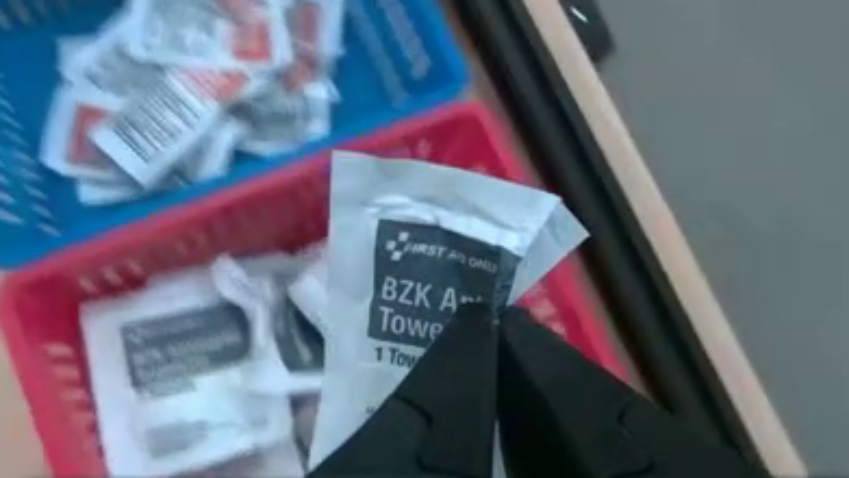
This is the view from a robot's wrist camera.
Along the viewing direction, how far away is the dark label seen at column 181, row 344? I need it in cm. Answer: approx. 20.9 cm
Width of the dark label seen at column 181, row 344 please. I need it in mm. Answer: approx. 20 mm
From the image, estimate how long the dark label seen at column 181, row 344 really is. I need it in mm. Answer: approx. 35 mm
